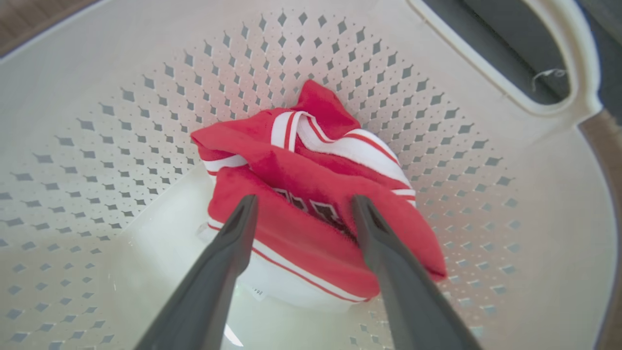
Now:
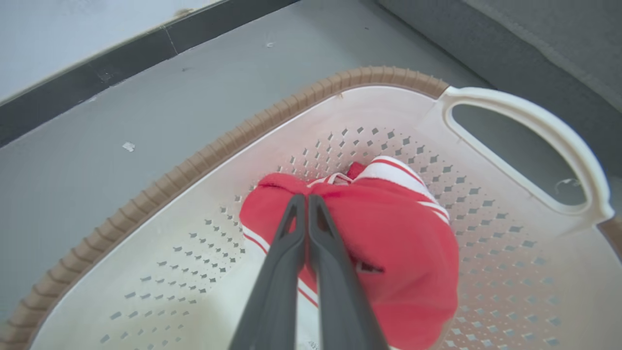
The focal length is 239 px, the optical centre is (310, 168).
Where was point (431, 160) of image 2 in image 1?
[389, 62]
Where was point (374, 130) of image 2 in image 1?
[321, 19]
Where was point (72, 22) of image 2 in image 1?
out of view
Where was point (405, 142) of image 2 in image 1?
[359, 37]
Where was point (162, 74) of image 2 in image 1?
out of view
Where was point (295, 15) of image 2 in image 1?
out of view
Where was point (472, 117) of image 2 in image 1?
hidden
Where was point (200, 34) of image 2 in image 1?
out of view
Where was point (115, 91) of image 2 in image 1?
out of view
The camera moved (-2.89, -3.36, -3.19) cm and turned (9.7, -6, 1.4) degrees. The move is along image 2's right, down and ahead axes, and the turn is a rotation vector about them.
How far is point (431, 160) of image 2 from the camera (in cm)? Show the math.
Match in image 1: (389, 62)
Lens distortion: small
Corrected for the turn = (389, 62) rotated by (-9.7, 6, -1.4) degrees = (410, 102)
Parallax in y = 102 - 160 = -58 px
Pixels from centre = 102 - 168 = -66 px
Depth = (focal length * move down - pixels from centre * move ahead) / parallax = (239 * (-3.36) - (-66) * (-3.19)) / (-58) = (-803.04 - 210.54) / (-58) = -1013.58 / (-58) = 17.5 cm
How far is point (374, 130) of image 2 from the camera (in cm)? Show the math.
Match in image 1: (321, 19)
Lens distortion: small
Corrected for the turn = (321, 19) rotated by (-9.7, 6, -1.4) degrees = (341, 69)
Parallax in y = 69 - 130 = -61 px
Pixels from centre = 69 - 168 = -99 px
Depth = (focal length * move down - pixels from centre * move ahead) / parallax = (239 * (-3.36) - (-99) * (-3.19)) / (-61) = (-803.04 - 315.81) / (-61) = -1118.85 / (-61) = 18.3 cm
